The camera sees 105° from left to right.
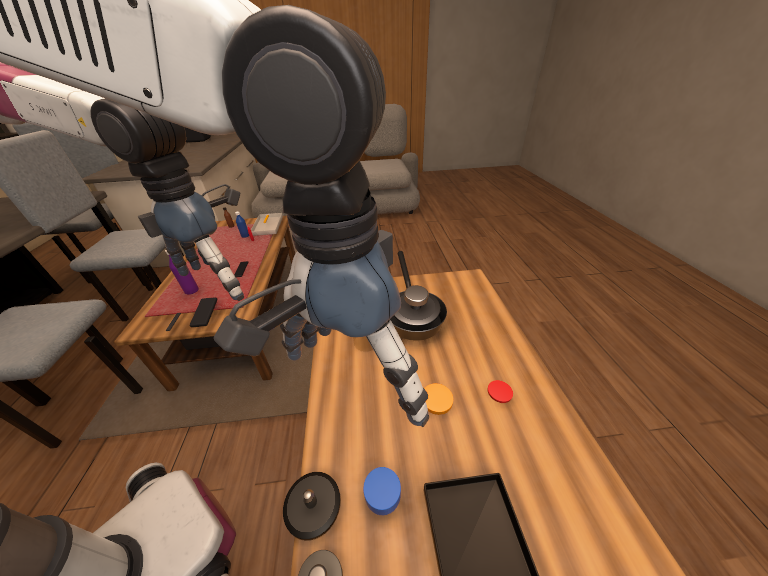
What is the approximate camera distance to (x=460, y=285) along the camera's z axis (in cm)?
101.3

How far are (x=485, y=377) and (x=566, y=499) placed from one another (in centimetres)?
26.4

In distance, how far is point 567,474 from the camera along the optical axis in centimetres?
54.8

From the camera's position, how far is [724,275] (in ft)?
7.22

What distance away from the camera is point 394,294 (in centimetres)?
21.2

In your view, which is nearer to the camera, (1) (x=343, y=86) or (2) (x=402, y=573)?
(1) (x=343, y=86)

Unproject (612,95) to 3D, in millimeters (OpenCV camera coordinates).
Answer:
(2321, -1956, 2980)

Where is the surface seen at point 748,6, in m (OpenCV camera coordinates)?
(2.402, -1.855, 1.933)

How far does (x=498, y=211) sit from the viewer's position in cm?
338.4

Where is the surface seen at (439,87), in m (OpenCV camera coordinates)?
(0.760, -2.745, 4.016)

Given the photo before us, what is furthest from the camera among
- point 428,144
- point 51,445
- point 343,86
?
point 428,144

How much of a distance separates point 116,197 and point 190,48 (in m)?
2.98

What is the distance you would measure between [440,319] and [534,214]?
9.823ft

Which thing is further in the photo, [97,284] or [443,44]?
[443,44]

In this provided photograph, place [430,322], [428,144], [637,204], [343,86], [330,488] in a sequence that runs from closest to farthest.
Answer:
1. [343,86]
2. [330,488]
3. [430,322]
4. [637,204]
5. [428,144]

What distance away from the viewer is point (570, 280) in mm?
2315

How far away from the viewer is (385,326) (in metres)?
0.23

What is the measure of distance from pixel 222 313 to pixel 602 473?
154.2cm

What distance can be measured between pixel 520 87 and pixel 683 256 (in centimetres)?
310.3

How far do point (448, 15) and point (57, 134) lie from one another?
4.13 metres

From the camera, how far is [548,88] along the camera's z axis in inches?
153.85

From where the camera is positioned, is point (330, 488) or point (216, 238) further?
point (216, 238)

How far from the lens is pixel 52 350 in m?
1.24
